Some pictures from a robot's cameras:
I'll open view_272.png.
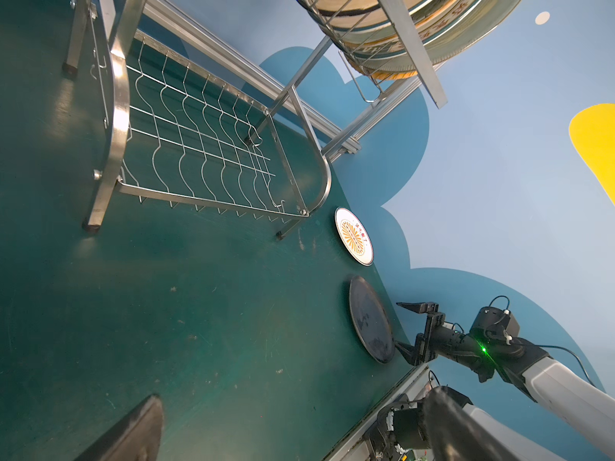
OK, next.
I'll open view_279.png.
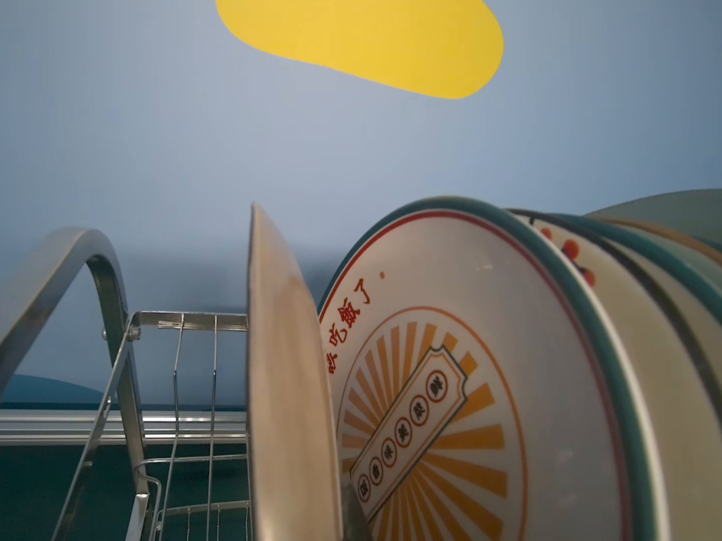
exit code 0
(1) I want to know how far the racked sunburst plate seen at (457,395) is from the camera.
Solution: It's 12.0 centimetres away.
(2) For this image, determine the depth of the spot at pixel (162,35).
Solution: Approximately 25.5 centimetres.
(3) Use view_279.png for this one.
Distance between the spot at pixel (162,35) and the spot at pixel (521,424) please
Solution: roughly 32.9 centimetres
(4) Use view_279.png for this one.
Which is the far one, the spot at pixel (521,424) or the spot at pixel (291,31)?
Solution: The spot at pixel (291,31) sits farther back.
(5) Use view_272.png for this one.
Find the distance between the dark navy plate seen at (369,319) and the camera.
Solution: 60.6 centimetres, roughly.
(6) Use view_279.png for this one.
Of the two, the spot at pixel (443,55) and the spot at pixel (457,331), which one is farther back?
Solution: That's the spot at pixel (443,55).
